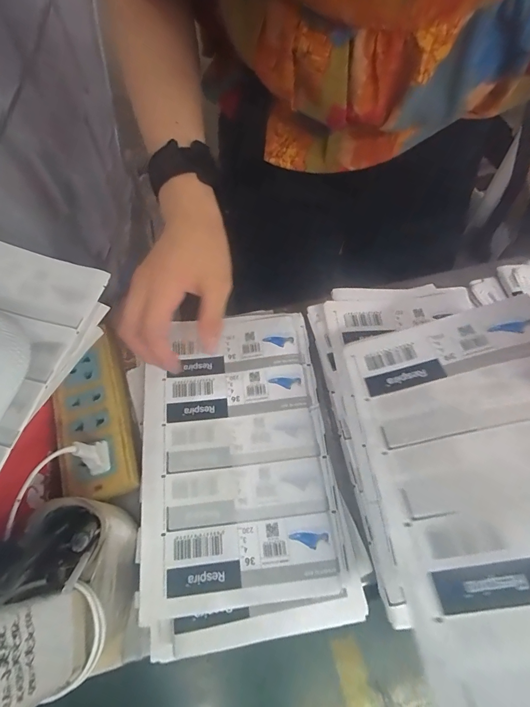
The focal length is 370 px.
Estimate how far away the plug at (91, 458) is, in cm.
28.6
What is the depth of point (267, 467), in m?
0.31
